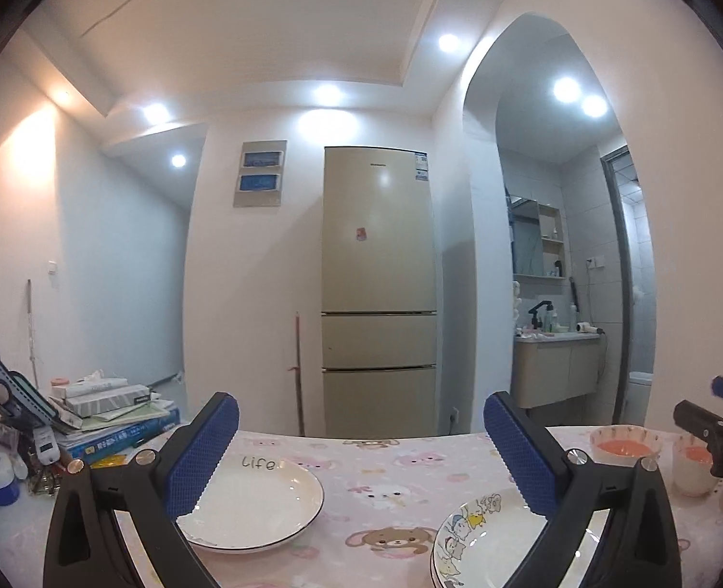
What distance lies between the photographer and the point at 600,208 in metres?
1.660

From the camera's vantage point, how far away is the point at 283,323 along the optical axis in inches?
67.81

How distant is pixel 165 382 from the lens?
3024mm

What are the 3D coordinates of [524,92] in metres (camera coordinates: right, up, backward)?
(1.060, 1.342, -1.387)

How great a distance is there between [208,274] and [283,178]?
0.792 m

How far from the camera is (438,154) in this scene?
74.53 inches

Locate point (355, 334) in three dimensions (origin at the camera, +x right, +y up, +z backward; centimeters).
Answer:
(-2.7, -17.6, -128.4)

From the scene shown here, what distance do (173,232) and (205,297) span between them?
2.267 metres

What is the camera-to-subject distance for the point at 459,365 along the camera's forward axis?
1608mm

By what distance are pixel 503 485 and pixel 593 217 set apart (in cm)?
234.3

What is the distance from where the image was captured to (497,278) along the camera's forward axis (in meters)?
1.463

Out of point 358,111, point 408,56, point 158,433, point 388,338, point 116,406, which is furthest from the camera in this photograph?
point 358,111

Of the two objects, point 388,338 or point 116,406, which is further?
point 388,338

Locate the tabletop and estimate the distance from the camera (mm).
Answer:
(382, 469), 380 mm

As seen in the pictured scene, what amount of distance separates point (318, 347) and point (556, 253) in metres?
1.963

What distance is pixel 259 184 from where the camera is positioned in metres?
1.788

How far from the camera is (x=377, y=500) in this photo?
29.8cm

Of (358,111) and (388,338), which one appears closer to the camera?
(388,338)
